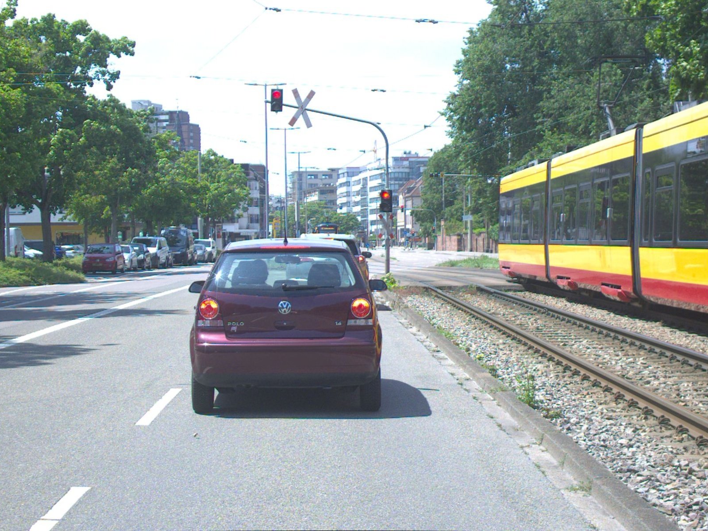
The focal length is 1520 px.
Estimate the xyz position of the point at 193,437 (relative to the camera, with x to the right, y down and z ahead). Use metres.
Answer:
(-1.19, 1.27, 11.26)

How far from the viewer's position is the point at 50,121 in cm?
6025

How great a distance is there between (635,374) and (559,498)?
8.62 metres

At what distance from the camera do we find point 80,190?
70.0m

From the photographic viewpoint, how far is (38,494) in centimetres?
873

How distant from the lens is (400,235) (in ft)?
163

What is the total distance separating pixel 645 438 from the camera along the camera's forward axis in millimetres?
11452

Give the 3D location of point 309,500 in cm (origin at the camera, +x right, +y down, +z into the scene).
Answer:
(-25, 132, 860)

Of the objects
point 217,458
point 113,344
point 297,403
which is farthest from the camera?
point 113,344

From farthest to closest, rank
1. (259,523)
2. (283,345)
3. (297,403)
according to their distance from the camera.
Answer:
1. (297,403)
2. (283,345)
3. (259,523)

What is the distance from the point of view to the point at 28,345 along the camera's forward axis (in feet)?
67.8

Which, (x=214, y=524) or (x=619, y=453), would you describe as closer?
(x=214, y=524)

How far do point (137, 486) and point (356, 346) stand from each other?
137 inches

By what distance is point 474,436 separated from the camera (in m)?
11.3

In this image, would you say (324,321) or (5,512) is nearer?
(5,512)

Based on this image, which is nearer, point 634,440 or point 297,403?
point 634,440

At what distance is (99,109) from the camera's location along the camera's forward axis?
6990 cm

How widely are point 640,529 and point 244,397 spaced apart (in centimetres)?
563

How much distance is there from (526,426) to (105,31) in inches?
2338

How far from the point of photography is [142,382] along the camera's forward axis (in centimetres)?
1549

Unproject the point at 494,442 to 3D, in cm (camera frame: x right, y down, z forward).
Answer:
(102, 127, 1100)

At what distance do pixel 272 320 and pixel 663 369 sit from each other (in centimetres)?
718

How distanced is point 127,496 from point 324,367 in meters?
3.45
